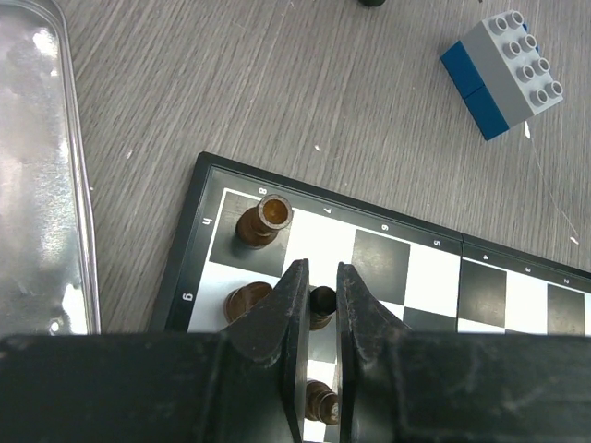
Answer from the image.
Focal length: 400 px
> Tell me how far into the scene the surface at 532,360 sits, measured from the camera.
3.1 centimetres, roughly.
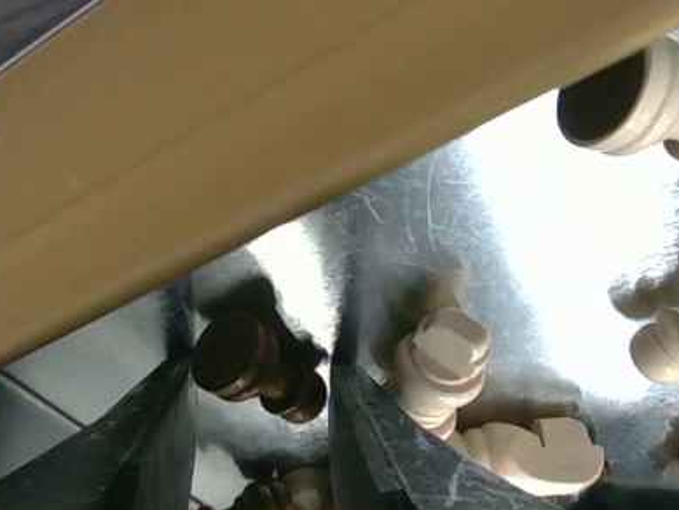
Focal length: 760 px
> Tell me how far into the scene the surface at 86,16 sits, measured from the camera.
9.9 centimetres, roughly.
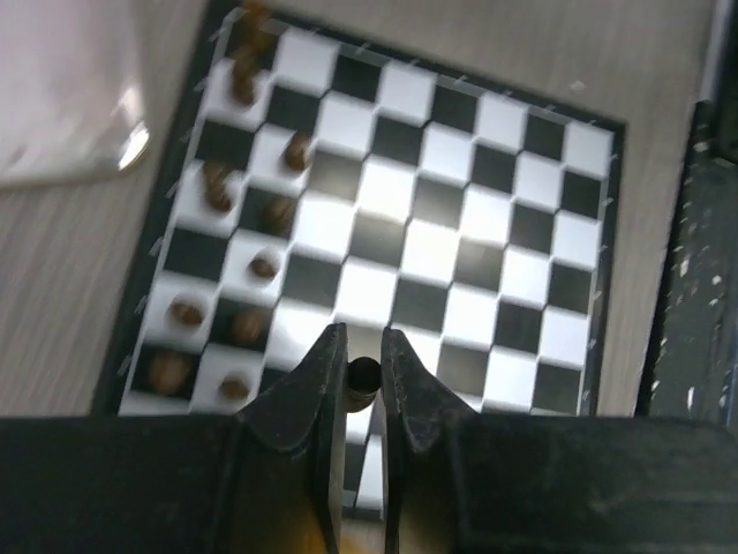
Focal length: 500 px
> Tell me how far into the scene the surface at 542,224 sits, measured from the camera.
31.6 centimetres, roughly.
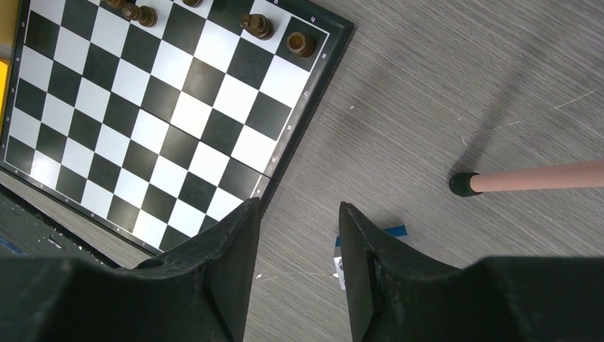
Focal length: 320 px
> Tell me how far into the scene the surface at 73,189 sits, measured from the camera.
32.4 centimetres, roughly.
